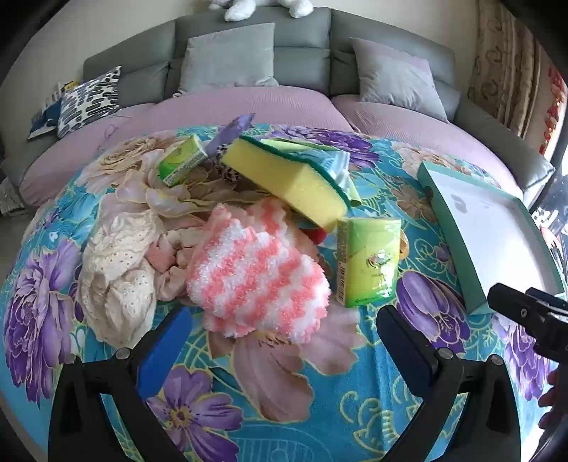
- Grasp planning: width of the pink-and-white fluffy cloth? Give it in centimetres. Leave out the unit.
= 8.7
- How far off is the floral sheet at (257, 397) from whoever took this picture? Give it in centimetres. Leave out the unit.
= 11.4
